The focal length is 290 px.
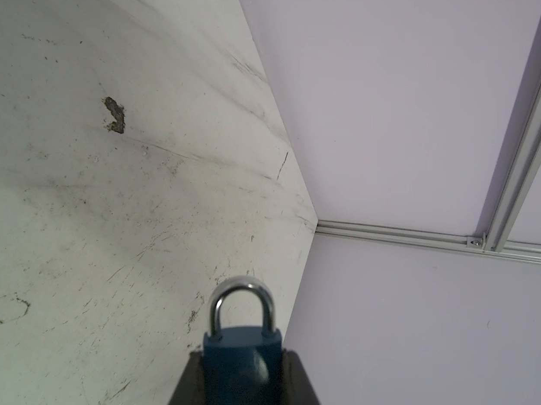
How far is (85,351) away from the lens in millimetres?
251

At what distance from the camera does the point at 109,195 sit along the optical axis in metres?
0.263

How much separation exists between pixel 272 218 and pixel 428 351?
1.382 ft

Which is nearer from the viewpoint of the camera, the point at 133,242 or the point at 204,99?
the point at 133,242

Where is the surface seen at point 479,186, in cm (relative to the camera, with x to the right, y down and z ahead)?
(39.3, -2.8, 59.4)

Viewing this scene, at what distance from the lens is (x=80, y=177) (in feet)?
0.780

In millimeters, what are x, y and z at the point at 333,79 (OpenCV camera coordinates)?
(103, -194, 505)

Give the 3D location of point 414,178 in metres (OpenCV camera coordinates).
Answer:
(0.290, -0.046, 0.630)

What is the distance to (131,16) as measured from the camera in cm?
27.2

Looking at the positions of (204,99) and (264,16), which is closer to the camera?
(204,99)

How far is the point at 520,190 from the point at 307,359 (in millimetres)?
522

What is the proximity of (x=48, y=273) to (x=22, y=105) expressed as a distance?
122mm

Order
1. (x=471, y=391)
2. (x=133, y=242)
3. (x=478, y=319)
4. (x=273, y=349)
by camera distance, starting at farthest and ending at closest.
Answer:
(x=478, y=319), (x=471, y=391), (x=133, y=242), (x=273, y=349)

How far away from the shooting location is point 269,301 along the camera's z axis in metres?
0.091

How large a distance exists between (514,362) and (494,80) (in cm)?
48.6

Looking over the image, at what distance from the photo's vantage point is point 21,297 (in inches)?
8.01

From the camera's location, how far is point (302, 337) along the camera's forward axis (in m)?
0.728

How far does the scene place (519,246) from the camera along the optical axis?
2.180ft

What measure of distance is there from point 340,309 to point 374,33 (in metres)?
0.561

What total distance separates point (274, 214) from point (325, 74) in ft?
0.825

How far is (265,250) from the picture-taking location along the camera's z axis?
557mm

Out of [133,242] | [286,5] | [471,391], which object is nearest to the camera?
[133,242]
